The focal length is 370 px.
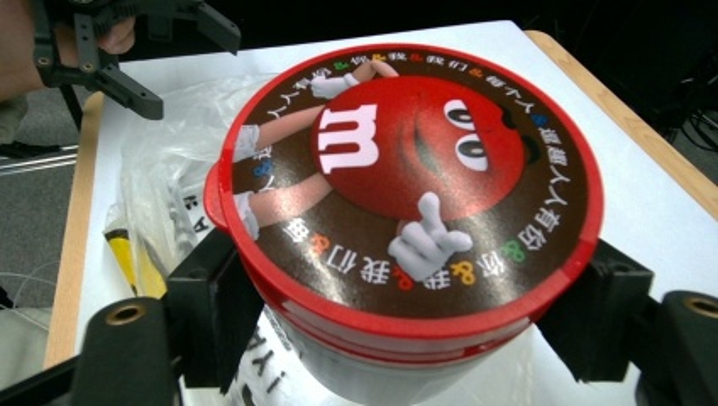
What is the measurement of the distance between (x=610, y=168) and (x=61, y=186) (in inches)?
53.55

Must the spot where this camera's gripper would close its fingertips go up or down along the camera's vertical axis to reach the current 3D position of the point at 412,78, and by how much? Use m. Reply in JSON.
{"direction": "up", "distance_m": 0.028}

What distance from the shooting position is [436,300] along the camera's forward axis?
41mm

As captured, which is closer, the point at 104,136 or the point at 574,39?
the point at 104,136

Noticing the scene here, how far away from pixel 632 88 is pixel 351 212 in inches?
67.00

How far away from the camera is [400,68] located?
6.5cm

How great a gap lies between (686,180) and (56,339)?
0.557 meters

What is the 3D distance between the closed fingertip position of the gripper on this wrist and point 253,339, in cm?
16.7

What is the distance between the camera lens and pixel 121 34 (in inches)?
10.59

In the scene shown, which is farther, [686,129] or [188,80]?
[686,129]

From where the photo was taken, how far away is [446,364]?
0.050 metres

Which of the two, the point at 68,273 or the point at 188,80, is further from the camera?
the point at 188,80

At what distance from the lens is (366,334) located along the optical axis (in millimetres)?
41

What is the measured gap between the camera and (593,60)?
4.454ft

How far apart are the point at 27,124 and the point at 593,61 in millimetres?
2018

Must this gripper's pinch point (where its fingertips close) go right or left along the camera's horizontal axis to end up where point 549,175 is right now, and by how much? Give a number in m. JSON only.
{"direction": "right", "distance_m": 0.017}

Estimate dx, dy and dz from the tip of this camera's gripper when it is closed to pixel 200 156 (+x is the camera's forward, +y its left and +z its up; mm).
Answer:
(164, 127, 42)

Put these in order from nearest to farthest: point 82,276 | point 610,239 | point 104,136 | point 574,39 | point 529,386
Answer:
point 529,386, point 82,276, point 610,239, point 104,136, point 574,39

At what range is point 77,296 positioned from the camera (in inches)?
10.13

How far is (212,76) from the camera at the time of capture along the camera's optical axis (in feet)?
1.286

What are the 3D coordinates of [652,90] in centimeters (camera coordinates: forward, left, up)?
(130.1, -104.9, 40.2)

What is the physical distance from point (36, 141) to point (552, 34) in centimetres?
178.9

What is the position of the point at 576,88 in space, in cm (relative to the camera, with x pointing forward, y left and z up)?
(41.9, -25.0, 13.1)

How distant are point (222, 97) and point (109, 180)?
13.1 cm

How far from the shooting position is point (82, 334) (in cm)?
23.9

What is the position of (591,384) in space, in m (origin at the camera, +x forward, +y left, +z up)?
(0.234, -0.150, -0.117)

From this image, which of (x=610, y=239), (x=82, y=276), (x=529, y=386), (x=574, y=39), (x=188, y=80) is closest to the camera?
(x=529, y=386)
